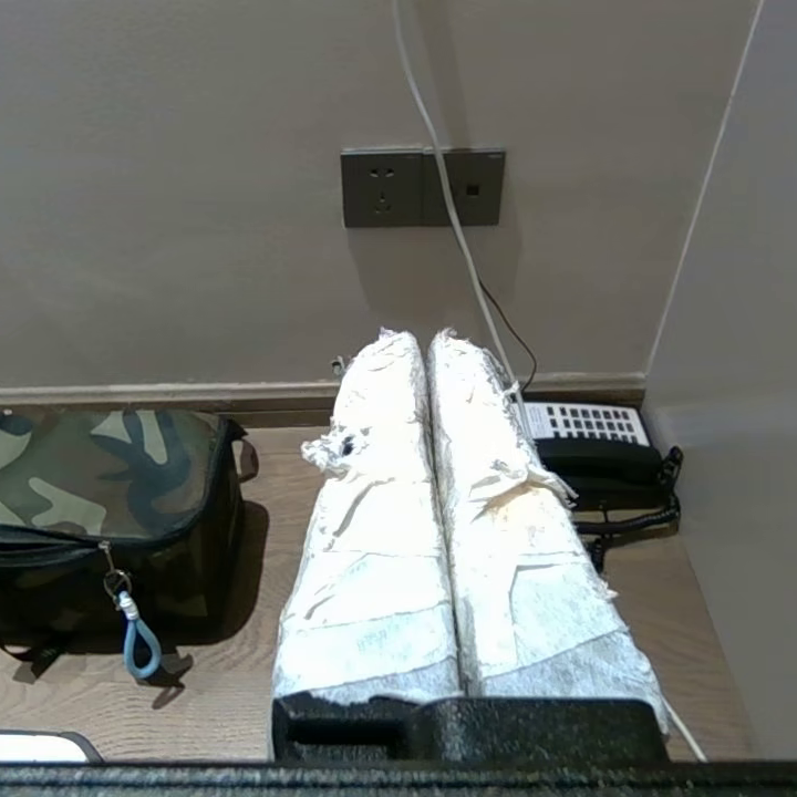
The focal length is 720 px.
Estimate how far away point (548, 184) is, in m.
0.783
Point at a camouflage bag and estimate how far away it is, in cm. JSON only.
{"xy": [65, 499], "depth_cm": 72.6}
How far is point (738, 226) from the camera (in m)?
0.714
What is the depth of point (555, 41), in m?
0.679
